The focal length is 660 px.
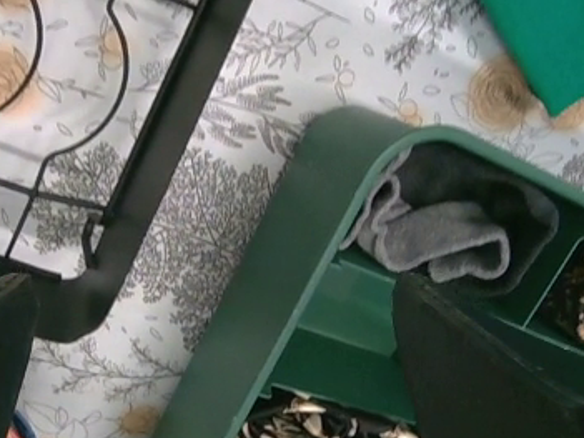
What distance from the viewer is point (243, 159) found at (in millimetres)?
303

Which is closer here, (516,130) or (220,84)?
(220,84)

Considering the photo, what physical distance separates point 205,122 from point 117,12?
61 millimetres

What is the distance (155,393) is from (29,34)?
0.188 metres

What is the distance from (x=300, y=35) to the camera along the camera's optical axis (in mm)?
290

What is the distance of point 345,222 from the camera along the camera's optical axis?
9.16 inches

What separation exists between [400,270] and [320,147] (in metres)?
0.061

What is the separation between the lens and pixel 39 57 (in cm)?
24.6

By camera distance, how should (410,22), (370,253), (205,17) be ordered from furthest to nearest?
1. (410,22)
2. (370,253)
3. (205,17)

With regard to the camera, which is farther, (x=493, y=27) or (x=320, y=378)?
(x=493, y=27)

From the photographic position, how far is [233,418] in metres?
0.252

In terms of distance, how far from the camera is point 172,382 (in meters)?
0.336

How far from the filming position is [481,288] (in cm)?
28.4

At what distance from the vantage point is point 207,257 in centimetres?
31.5

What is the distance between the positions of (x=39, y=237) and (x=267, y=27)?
0.138 meters

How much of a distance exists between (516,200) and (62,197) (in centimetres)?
18.8

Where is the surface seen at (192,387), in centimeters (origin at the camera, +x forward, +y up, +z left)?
(30.9, -8.0, 4.8)

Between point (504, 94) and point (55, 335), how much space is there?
241 mm

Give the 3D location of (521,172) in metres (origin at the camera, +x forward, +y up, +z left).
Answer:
(0.250, 0.017, -0.083)

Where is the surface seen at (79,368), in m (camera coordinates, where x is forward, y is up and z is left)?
(0.315, -0.074, 0.106)

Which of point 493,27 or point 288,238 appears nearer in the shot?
point 288,238

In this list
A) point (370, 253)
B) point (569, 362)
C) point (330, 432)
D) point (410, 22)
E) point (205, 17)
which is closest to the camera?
point (569, 362)

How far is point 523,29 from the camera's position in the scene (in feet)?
0.958
